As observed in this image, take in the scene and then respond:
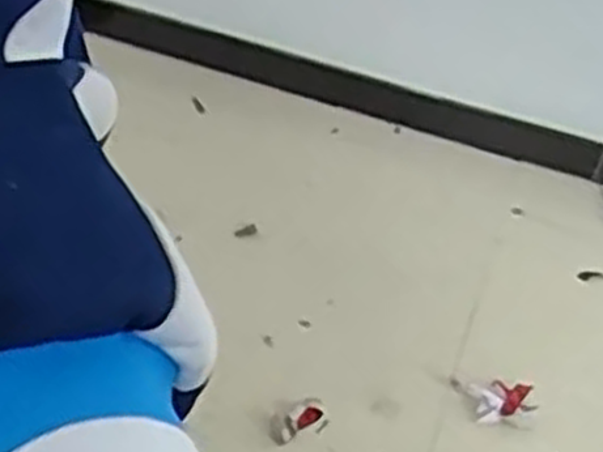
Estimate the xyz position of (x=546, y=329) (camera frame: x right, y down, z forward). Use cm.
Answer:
(22.9, 9.7, 93.7)

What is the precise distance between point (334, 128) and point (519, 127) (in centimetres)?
19.7

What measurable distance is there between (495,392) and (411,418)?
79 millimetres

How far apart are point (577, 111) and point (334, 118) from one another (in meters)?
0.255

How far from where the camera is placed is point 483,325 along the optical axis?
3.118 feet

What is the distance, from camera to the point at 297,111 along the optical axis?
3.570ft

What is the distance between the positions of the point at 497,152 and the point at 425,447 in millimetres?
355

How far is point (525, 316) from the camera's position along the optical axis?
0.949 m

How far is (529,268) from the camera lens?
1002 mm

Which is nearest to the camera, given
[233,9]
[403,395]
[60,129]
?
[60,129]

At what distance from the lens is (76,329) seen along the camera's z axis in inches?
7.85

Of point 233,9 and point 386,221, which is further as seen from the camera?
point 233,9

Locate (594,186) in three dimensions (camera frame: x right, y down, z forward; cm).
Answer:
(31.2, -4.3, 107.1)

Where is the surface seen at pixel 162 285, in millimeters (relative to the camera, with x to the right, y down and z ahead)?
(-29, 13, 214)

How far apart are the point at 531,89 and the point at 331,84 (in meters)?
0.215

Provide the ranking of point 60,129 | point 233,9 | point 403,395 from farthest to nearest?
point 233,9, point 403,395, point 60,129

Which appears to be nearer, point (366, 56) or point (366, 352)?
point (366, 352)

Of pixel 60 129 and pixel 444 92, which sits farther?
pixel 444 92

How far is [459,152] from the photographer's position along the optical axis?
108.1 cm

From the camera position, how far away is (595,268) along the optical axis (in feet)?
3.283

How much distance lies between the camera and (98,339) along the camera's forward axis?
0.666ft

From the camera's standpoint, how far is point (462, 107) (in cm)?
105.0

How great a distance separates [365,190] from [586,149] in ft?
0.785
